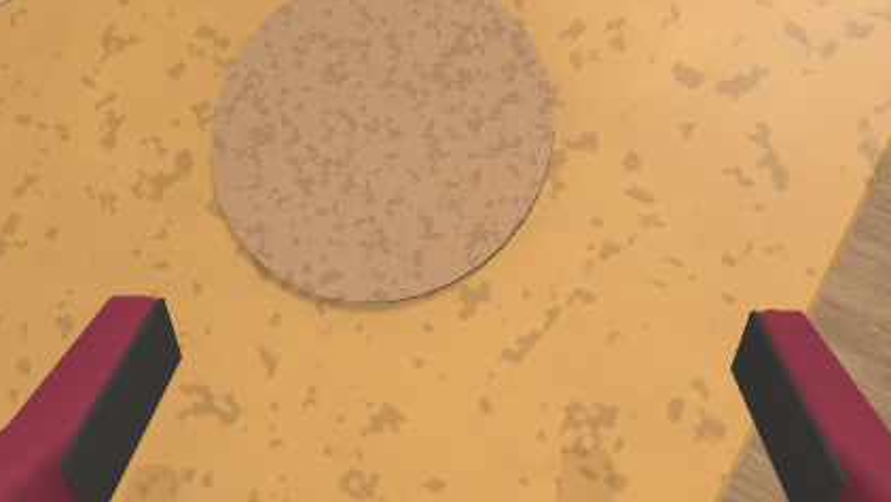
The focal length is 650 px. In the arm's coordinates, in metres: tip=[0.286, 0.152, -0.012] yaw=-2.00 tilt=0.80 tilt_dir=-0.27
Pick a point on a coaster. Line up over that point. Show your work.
Coaster: pixel (382, 134)
Where the gripper would land if it went straight down: (496, 337)
Error right in the picture ≈ -0.033 m
Error up in the picture ≈ 0.054 m
Picture right, in the arm's axes = (cos(yaw), sin(yaw)) = (cos(-2.00), sin(-2.00)) = (-0.416, -0.909)
Picture up, in the arm's axes = (-sin(yaw), cos(yaw)) = (0.909, -0.416)
Move = error right × picture right + error up × picture up = -0.033 × (-0.416, -0.909) + 0.054 × (0.909, -0.416) = (0.063, 0.008) m
Goal = tip + move = (0.286, 0.152) + (0.063, 0.008) = (0.349, 0.160) m
Length of the move = √(0.063² + 0.008²) = 0.064 m
Lined up already (within 0.02 m)? 0.064 ≥ 0.02, so no
